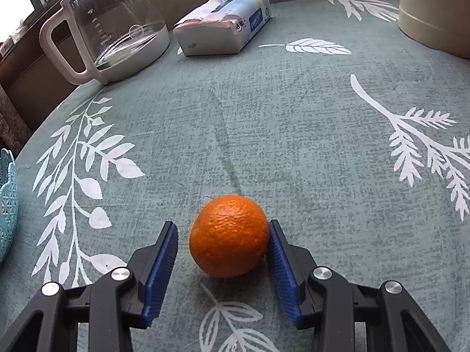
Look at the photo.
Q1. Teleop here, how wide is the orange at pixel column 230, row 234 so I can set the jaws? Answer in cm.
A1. 3.7 cm.

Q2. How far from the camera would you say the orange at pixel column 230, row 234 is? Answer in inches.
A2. 4.0 in.

